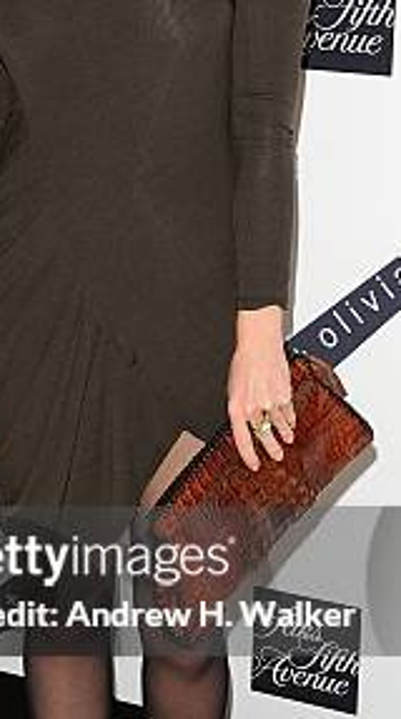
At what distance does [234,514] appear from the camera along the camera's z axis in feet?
7.54

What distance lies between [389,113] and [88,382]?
62 centimetres

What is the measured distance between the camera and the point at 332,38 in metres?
2.63

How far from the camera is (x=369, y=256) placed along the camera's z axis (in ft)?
8.84

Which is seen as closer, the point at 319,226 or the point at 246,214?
the point at 246,214

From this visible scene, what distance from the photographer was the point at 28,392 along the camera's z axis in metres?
2.33

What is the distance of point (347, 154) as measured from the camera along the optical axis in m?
2.67

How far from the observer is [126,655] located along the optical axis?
10.00 ft

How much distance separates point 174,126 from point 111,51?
0.11 m

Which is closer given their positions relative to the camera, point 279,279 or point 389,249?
point 279,279

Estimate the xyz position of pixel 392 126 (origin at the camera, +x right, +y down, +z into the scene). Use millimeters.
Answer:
(256, -312, 2629)

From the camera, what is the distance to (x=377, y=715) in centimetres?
289

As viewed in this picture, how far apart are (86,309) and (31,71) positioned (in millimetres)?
282

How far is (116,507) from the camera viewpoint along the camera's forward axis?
7.72ft

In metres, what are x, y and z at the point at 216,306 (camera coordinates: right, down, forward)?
(0.02, -0.06, 2.29)

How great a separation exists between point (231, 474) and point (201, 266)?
24cm

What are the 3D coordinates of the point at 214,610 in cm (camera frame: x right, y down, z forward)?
(2, 30, 236)

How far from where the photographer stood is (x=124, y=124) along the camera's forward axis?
2209mm

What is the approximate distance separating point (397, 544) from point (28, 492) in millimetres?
654

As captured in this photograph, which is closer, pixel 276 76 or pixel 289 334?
pixel 276 76

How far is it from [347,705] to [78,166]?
105 cm
